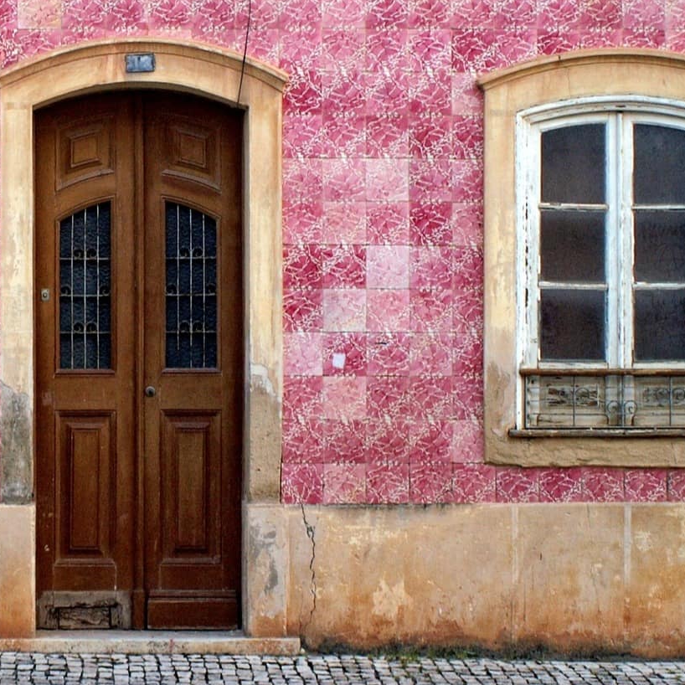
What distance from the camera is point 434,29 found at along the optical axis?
26.3 ft

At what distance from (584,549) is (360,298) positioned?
1.85 meters

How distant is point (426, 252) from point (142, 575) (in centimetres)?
242

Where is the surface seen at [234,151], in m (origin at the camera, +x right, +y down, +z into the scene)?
(-0.61, -1.08, 8.21)

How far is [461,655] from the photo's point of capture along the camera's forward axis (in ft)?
26.3

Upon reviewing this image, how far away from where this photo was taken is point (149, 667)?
299 inches

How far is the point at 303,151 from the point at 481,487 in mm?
2098

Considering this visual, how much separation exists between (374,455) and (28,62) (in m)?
2.87

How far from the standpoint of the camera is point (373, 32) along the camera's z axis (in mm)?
8009

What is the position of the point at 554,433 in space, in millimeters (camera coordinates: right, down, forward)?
(1170, 500, 8041)

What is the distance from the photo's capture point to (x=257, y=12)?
7.98 m

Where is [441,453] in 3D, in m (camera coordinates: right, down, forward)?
(0.55, 0.61, 8.06)

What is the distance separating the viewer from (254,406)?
800cm

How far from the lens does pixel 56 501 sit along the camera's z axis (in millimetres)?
8189

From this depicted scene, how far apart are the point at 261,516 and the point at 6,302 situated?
1.82m

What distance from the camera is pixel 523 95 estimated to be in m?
8.03

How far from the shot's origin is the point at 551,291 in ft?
26.8

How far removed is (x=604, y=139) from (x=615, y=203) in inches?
14.4
